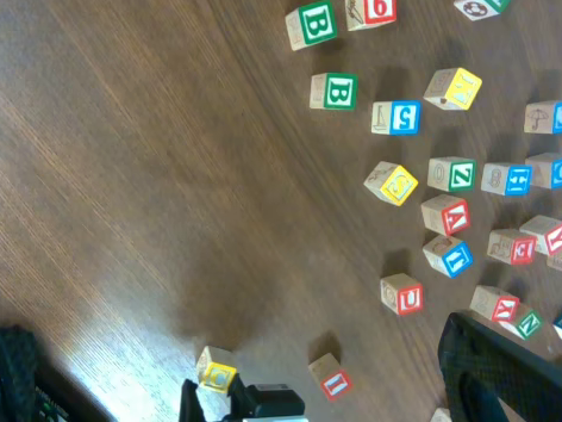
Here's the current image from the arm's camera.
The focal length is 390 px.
Operator: check: width of the block near (x=389, y=182) < 3 cm?
a) Yes b) No
Robot: b)
Operator: Set the gripper width for the cube near (x=454, y=87): how wide is it?
a) 4.2 cm b) 2.2 cm
Robot: a)
Operator: What is the depth value of the block near (x=389, y=182)?
a) 19.3 cm b) 37.0 cm
Robot: b)
Operator: distance from camera to the cube near (x=454, y=87)?
a) 106.7 cm b) 36.0 cm c) 62.0 cm
Robot: b)
